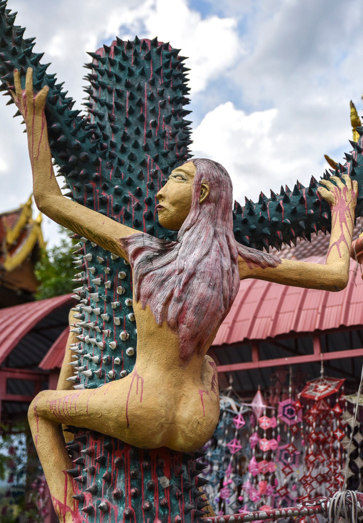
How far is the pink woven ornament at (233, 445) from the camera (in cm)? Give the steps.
Edges: (228, 449), (239, 442)
True size ≈ 18.5 cm
Apparent size = √((239 - 228)² + (449 - 442)²) = 13 px
Focal length ≈ 500 px
Depth = focal length · true size / apparent size = 500 · 18.5 / 13 = 711.5 cm
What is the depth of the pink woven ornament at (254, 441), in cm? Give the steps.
Edges: (259, 436), (250, 447)
True size ≈ 19.9 cm
Apparent size = √((259 - 250)² + (447 - 436)²) = 14 px
Depth = focal length · true size / apparent size = 500 · 19.9 / 14 = 710.7 cm
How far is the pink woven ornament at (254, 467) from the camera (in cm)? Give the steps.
Edges: (252, 456), (254, 476)
True size ≈ 27.5 cm
Apparent size = √((254 - 252)² + (476 - 456)²) = 20 px
Depth = focal length · true size / apparent size = 500 · 27.5 / 20 = 687.5 cm
